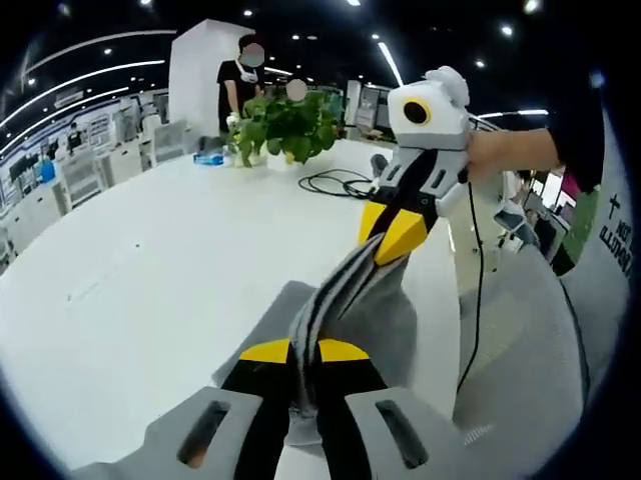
### From this vantage point, how far off is the spot at pixel x=249, y=156?
A) 1449 mm B) 310 mm C) 144 mm D) 670 mm
D) 670 mm

### Give the depth of the spot at pixel x=339, y=260 relative to the camera.
A) 524 mm B) 756 mm C) 363 mm
C) 363 mm

### Give me the depth of the spot at pixel x=190, y=330.
A) 409 mm B) 220 mm
B) 220 mm

### Of the two, the spot at pixel x=157, y=267 and the spot at pixel x=340, y=183, which is closest to the camera?
A) the spot at pixel x=157, y=267 B) the spot at pixel x=340, y=183
A) the spot at pixel x=157, y=267

